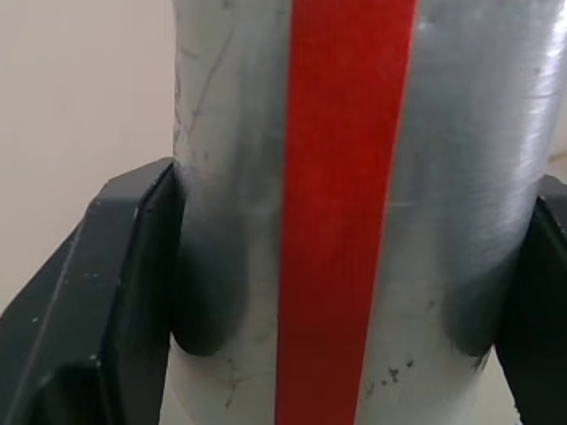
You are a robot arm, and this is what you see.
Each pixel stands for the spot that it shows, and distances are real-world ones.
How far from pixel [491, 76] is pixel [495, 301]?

32 mm

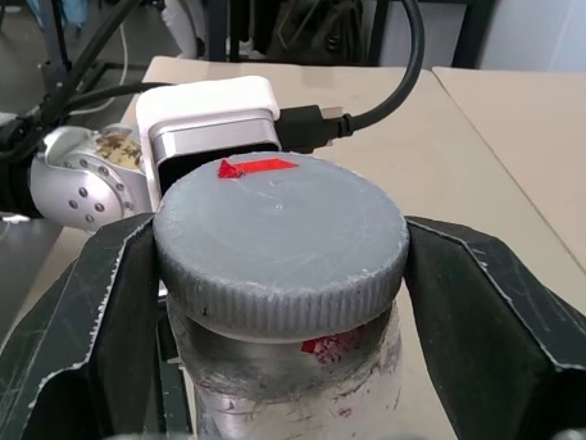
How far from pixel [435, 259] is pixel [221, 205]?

40 mm

